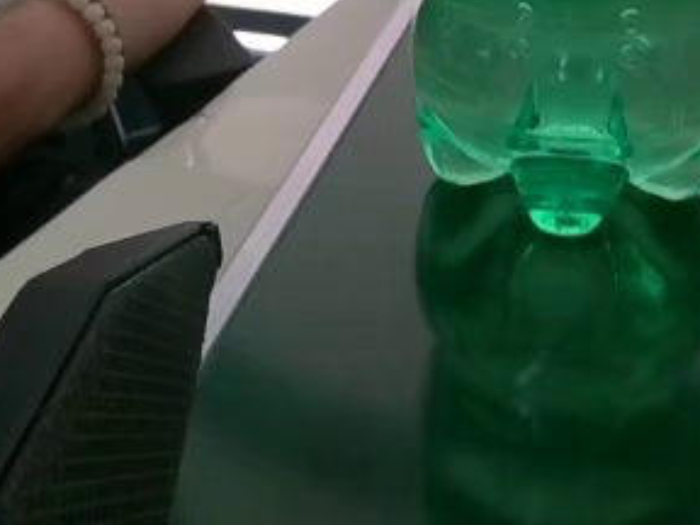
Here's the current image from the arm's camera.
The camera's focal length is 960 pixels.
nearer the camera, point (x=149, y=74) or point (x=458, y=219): point (x=458, y=219)
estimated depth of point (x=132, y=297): 3.3 inches
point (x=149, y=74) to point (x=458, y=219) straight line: 16.0 inches
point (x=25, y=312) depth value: 3.1 inches
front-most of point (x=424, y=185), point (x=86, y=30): point (x=424, y=185)
